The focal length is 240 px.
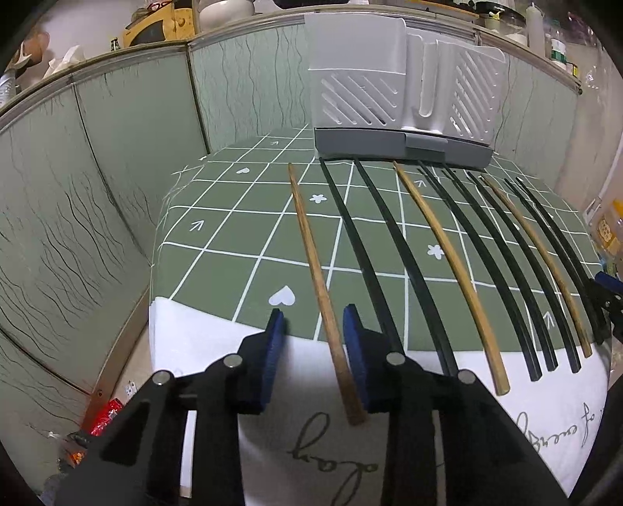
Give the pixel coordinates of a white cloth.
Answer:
(545, 405)

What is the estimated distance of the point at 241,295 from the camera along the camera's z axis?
13.9cm

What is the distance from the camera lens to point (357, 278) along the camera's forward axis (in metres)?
0.143

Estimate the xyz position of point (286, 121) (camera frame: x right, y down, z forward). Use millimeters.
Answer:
(-79, -433, 664)

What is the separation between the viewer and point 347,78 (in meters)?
0.194

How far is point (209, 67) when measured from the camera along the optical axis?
0.545 metres

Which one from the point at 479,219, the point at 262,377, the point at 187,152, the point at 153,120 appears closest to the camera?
the point at 262,377

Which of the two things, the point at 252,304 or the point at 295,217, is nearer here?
the point at 252,304

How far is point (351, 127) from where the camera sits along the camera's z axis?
238mm

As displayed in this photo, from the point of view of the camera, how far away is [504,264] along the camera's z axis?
14.0cm

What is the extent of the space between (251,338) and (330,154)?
22.9cm

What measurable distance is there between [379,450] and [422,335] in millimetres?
64

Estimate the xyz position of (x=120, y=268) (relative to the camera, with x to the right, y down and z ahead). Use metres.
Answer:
(-0.524, 0.026, 0.499)

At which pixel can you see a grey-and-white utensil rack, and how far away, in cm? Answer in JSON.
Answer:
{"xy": [397, 97], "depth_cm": 20.5}

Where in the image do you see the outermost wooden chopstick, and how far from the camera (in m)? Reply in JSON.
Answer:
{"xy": [312, 249], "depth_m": 0.163}

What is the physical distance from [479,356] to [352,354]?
77 mm

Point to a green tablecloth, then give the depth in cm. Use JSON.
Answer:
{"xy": [241, 249], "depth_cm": 16.7}

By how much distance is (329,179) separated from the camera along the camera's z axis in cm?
22.9

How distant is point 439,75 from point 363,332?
27.5 centimetres

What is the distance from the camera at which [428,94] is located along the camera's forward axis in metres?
0.198
